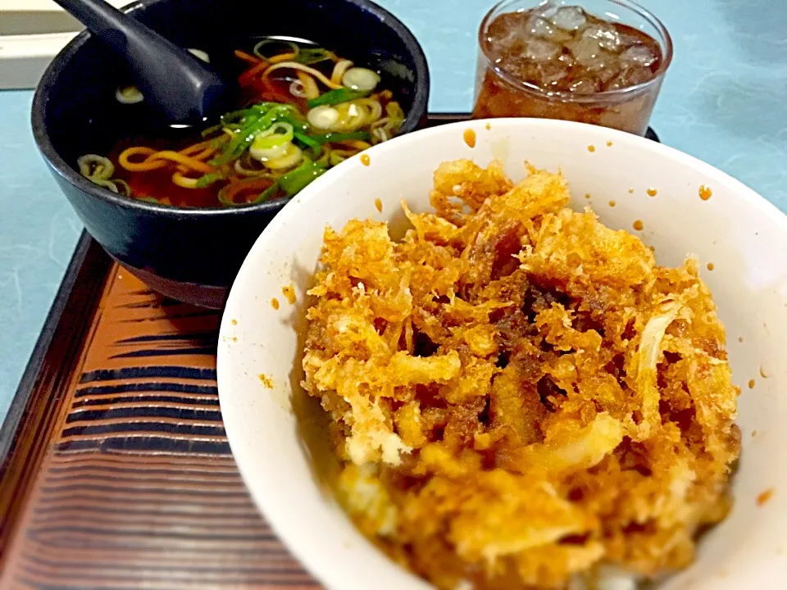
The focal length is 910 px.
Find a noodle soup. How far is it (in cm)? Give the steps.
Pixel: (259, 133)
Edges: (99, 184), (387, 88)
Size in the image = sqrt((387 - 99)^2 + (184 - 88)^2) = 304 px
True size ≈ 10.8 cm
Depth = focal length * true size / size in the image = 910 * 10.8 / 304 = 32.3 cm
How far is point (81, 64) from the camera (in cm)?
29.5
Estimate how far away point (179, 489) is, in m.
0.26
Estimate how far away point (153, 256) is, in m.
0.27
